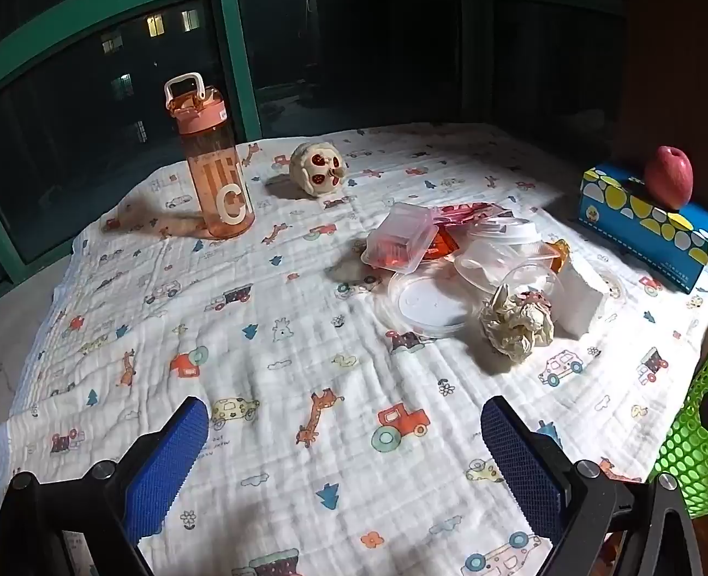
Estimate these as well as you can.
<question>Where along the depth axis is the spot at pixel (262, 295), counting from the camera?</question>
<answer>35.3 cm</answer>
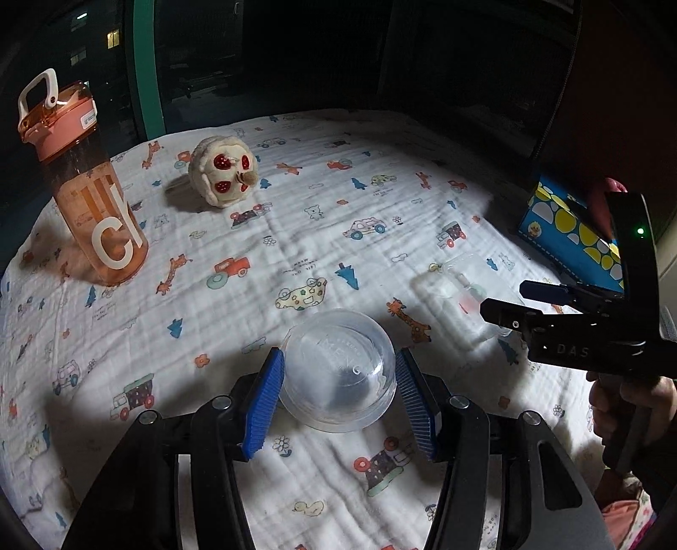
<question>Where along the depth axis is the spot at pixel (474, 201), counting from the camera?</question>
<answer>35.7 cm</answer>
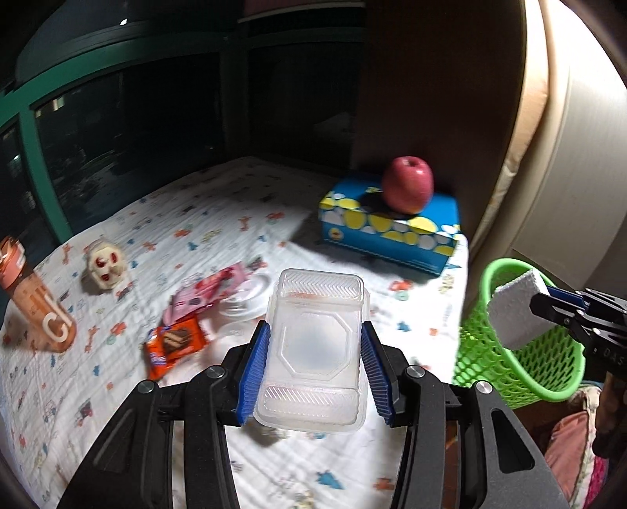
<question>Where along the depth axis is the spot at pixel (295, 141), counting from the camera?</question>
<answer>66.3 cm</answer>
